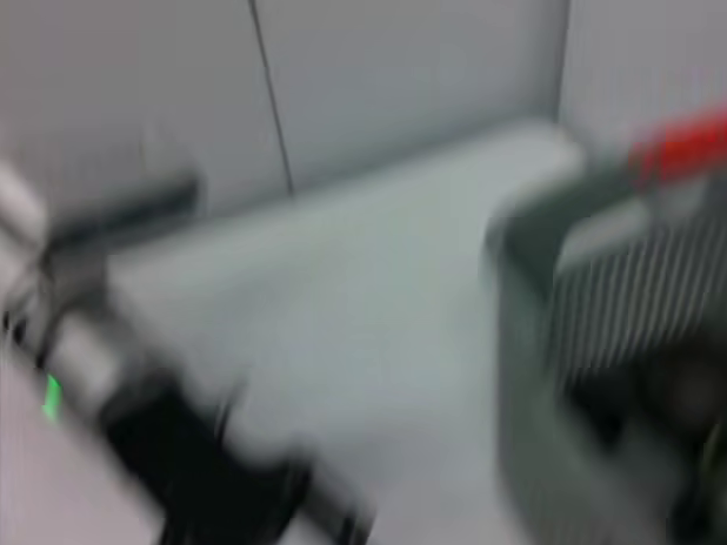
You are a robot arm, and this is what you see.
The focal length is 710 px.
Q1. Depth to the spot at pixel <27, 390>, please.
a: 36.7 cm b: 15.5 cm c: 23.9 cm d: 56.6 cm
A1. d

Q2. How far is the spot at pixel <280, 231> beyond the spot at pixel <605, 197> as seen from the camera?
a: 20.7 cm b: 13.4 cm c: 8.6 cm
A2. a

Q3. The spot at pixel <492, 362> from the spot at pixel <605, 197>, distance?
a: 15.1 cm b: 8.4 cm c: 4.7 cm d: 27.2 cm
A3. a

